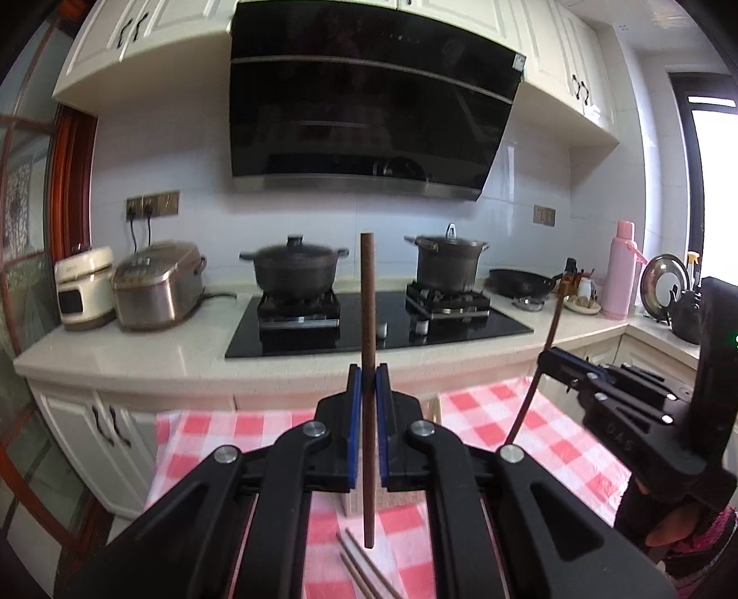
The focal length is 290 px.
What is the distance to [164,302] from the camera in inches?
24.21

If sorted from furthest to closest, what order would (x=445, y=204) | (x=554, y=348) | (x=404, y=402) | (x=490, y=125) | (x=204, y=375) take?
(x=445, y=204)
(x=490, y=125)
(x=204, y=375)
(x=554, y=348)
(x=404, y=402)

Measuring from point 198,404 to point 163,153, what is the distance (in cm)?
92.5

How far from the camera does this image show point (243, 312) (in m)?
0.801

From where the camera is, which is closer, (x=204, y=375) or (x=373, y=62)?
(x=204, y=375)

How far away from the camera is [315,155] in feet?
2.638

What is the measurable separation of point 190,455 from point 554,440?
67.8cm

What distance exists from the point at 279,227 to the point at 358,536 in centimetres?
95.7

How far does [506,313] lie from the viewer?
2.856 ft

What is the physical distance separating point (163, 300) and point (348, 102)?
75.1 centimetres

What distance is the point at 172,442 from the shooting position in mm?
392

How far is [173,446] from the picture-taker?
15.09 inches

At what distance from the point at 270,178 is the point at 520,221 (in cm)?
112.4

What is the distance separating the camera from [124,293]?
547 mm

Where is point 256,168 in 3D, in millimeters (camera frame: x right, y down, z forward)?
(-352, -413, 787)

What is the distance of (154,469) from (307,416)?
511 millimetres

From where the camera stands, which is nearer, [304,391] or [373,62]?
[304,391]

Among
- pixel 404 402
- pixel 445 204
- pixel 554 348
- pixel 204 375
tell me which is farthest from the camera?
pixel 445 204

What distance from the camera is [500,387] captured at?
0.630 m

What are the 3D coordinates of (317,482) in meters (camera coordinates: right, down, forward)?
(-0.014, 0.048, 0.064)

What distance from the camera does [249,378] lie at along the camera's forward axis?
481 millimetres

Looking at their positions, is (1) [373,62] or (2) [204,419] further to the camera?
(1) [373,62]

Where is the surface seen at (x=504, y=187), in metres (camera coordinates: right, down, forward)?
(0.622, -0.516, 1.151)
